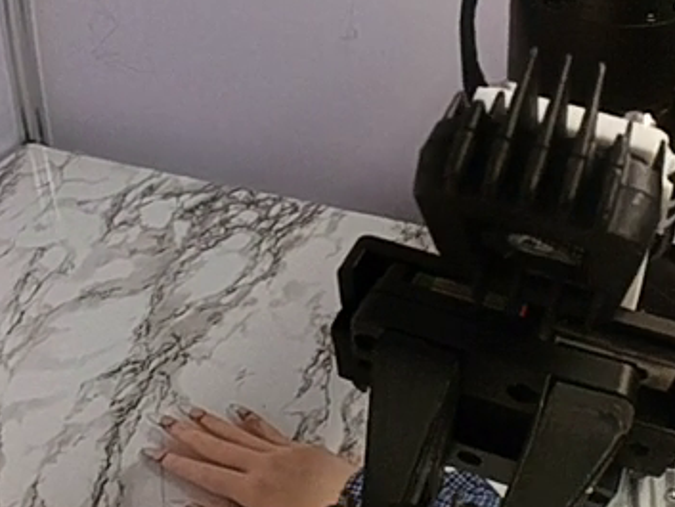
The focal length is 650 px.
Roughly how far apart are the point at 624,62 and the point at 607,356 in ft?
0.267

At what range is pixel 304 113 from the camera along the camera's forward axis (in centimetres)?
70.6

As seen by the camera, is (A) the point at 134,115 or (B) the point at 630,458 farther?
(A) the point at 134,115

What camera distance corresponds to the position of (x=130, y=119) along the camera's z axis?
2.577 ft

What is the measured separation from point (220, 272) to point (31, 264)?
19.6cm

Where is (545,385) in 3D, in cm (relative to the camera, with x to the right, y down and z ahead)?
(4.7, 3.1, 14.1)

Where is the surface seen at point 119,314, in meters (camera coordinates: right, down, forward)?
(-0.193, 0.056, 0.551)

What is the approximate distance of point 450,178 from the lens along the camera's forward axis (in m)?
0.089

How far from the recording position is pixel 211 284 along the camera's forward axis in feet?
1.940

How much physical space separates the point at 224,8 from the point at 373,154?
0.759ft

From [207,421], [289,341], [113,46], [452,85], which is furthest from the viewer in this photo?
[113,46]

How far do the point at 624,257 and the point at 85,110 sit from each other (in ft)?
2.719

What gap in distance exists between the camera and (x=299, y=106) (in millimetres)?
702

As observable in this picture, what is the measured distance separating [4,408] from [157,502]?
156 mm

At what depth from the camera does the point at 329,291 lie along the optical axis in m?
0.589

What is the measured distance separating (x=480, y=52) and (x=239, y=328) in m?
0.349

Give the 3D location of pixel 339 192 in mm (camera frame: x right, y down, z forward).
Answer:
(2, -71, 750)

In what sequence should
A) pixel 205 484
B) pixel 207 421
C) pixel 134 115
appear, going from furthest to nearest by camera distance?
pixel 134 115
pixel 207 421
pixel 205 484

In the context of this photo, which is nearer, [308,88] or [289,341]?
[289,341]

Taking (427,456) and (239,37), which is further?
(239,37)

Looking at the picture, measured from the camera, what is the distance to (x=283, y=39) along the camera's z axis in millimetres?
664

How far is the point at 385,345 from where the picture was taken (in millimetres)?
156

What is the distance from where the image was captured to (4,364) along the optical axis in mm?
495
